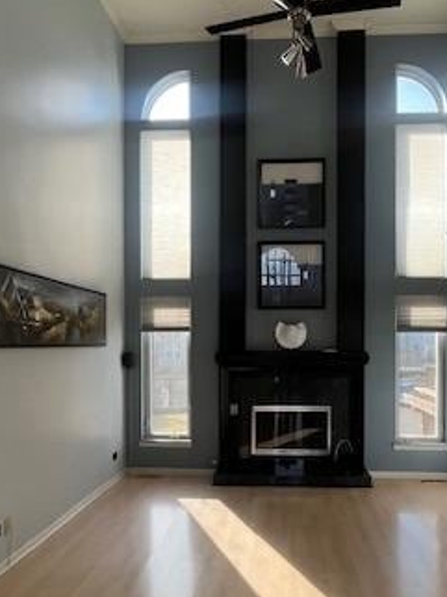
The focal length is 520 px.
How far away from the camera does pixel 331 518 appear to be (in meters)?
4.36

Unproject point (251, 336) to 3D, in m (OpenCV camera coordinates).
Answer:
(0.34, 0.48, 6.05)

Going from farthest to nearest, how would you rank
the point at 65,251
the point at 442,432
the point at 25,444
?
1. the point at 442,432
2. the point at 65,251
3. the point at 25,444

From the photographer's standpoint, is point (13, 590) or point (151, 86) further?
point (151, 86)

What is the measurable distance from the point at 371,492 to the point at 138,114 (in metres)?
5.01

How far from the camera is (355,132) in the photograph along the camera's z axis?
6.04 m

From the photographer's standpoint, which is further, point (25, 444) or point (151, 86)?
point (151, 86)

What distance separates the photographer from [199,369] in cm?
606

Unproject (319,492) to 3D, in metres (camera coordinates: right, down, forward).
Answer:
(1.01, 2.02, 5.15)

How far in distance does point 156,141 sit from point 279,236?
1844 mm

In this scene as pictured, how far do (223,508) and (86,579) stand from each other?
1.67 meters

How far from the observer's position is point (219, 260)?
612 cm

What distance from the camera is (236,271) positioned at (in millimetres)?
6053

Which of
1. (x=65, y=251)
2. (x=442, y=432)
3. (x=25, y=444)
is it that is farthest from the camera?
(x=442, y=432)

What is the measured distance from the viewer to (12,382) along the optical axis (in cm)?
364

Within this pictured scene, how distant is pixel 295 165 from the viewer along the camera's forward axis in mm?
6157

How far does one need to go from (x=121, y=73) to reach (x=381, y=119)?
3036 mm

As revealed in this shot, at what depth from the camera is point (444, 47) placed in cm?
609

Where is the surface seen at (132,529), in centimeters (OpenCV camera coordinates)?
(-73, 189, 411)

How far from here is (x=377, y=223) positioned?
19.7 feet

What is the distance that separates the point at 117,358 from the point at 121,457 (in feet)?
3.67

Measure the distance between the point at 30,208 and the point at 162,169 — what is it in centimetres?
261

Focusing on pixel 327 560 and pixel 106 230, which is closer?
pixel 327 560
